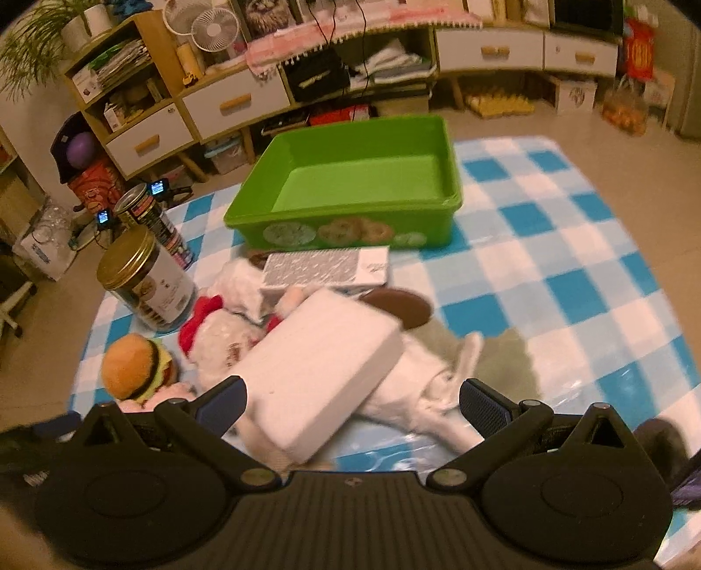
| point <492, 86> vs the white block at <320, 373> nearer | white block at <320, 373> |
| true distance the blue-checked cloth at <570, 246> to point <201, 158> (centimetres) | 130.8 |
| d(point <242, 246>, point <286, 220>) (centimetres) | 10.7 |
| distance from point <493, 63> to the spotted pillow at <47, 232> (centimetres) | Not in this picture |
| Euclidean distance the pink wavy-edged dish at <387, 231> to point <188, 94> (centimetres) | Can't see any pink wavy-edged dish |
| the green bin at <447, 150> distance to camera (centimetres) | 32.4 |
